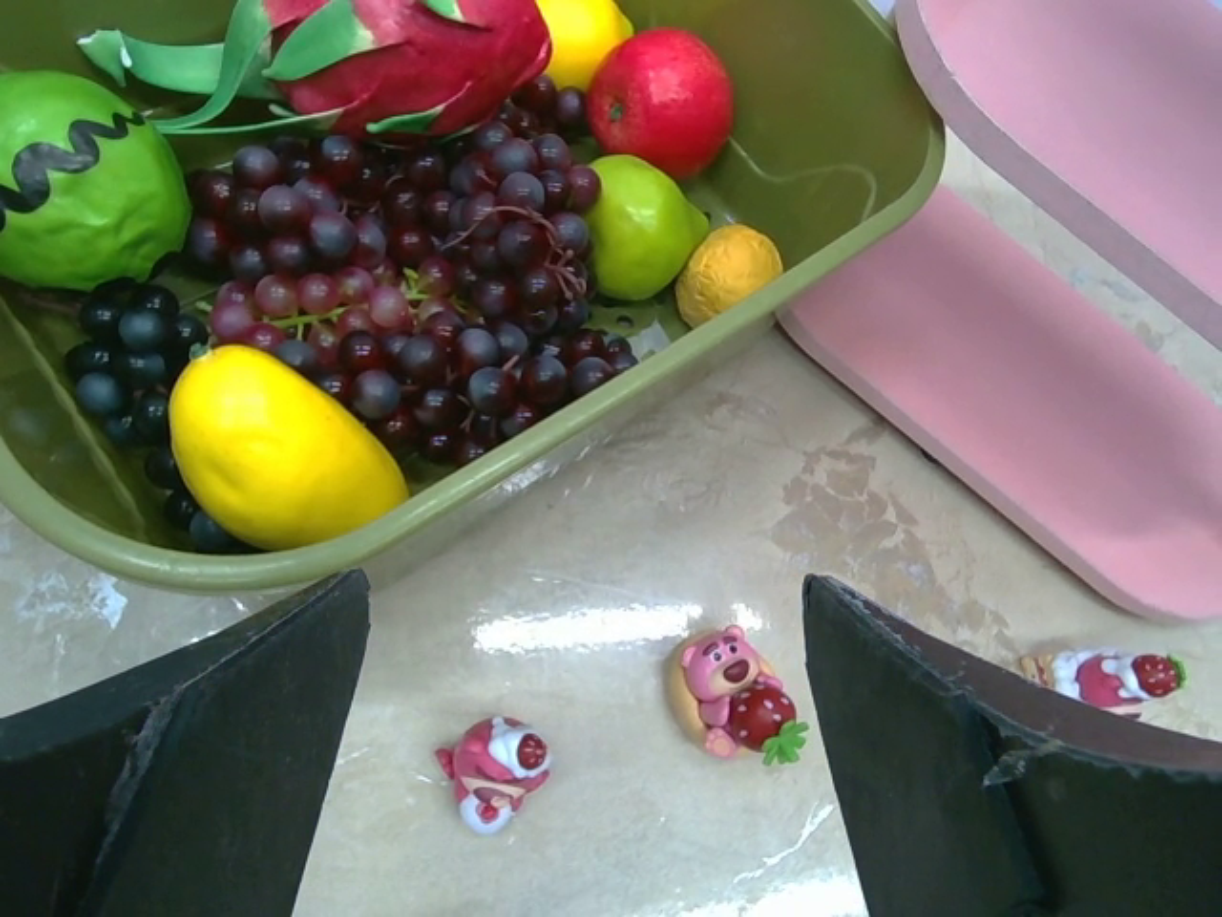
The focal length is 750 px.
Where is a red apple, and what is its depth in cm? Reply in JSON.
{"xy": [657, 100], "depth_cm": 38.0}
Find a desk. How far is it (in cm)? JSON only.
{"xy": [631, 516], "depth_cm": 40.6}
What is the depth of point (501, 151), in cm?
33.3
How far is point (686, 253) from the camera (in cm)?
39.0
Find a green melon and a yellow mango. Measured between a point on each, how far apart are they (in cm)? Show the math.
Green melon: pixel (88, 180), depth ≈ 26.5 cm
Yellow mango: pixel (279, 449), depth ≈ 26.0 cm
Difference in the image plane ≈ 12.1 cm
Depth difference = 26.5 − 26.0 = 0.5 cm
Distance = √(difference in the image plane² + depth difference²) = √(12.1² + 0.5²) = 12.1 cm
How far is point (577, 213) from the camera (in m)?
0.360
